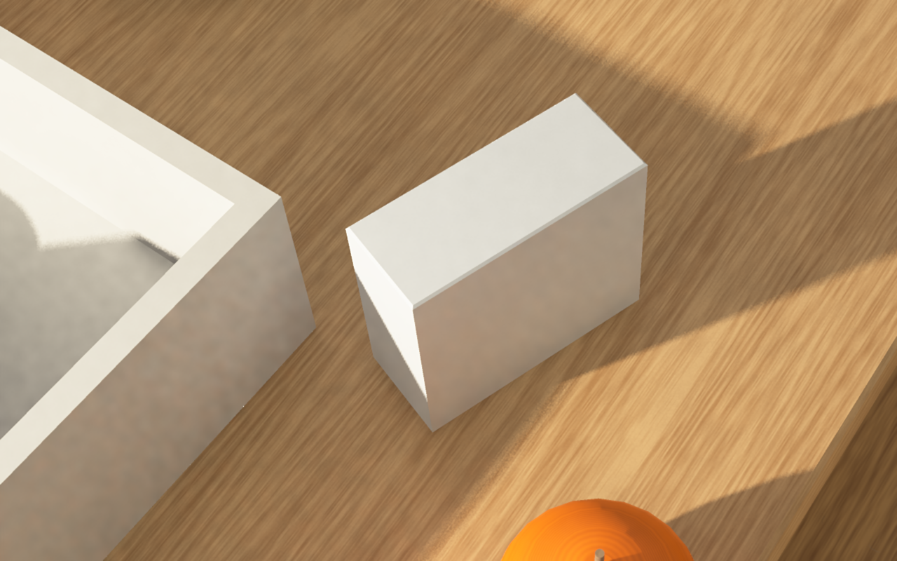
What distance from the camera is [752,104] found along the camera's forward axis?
1.848 feet

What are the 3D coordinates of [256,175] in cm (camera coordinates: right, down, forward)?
(-7.0, -3.8, 56.1)

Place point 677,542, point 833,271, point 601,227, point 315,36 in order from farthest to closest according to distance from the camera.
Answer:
point 315,36 → point 833,271 → point 601,227 → point 677,542

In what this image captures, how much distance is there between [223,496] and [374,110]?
0.163 meters

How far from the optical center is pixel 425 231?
448 mm

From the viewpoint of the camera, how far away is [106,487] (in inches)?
18.09

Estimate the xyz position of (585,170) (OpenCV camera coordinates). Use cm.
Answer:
(4.1, -3.3, 45.7)

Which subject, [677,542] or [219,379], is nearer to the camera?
[677,542]

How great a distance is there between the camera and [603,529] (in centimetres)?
41.7

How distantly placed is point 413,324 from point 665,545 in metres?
0.095

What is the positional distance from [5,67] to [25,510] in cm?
15.5

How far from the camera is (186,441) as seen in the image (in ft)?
1.597

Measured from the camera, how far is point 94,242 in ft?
1.787

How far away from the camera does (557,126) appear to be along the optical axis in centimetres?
46.6

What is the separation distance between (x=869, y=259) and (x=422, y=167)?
16.1 cm

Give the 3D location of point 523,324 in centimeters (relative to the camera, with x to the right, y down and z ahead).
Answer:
(2.4, 1.4, 48.2)

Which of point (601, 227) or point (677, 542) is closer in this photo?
point (677, 542)

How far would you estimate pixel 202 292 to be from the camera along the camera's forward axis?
0.450 m

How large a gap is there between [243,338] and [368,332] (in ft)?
0.138

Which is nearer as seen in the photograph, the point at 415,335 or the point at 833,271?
the point at 415,335

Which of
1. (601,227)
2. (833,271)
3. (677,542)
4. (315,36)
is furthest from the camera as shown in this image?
(315,36)

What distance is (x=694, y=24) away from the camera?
0.586 m

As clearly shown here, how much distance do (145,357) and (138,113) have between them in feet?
0.281
